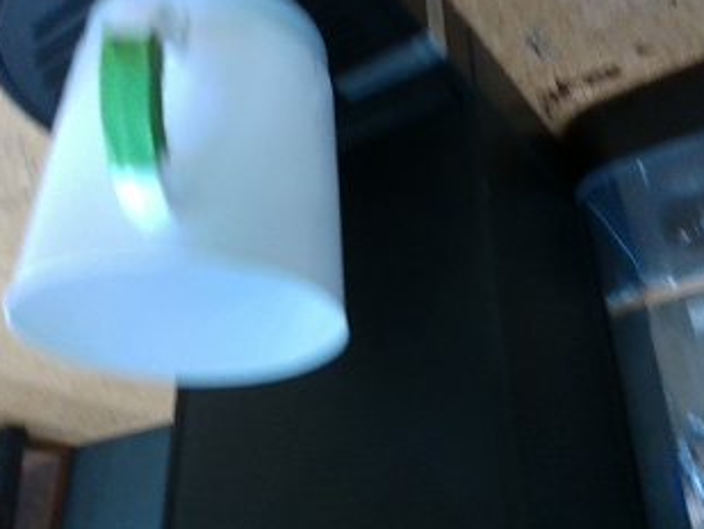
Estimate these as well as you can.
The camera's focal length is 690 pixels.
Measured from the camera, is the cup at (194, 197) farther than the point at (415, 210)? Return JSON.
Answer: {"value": false}
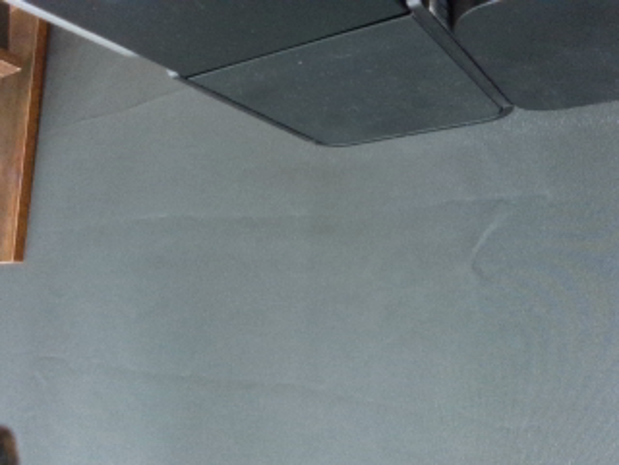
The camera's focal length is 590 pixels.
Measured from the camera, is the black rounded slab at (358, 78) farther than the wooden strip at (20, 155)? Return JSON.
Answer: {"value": false}
